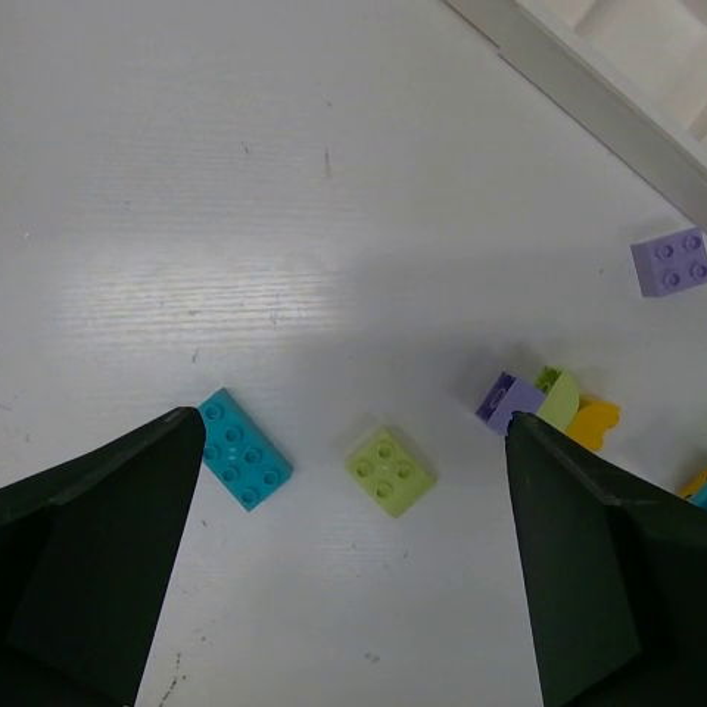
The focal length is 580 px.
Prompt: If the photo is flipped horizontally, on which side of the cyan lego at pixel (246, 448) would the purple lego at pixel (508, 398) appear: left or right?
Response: Left.

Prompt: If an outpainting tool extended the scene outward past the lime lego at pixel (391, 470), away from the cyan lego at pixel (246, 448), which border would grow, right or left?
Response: Right.

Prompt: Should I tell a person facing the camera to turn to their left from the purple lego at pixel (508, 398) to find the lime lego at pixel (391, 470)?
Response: No.

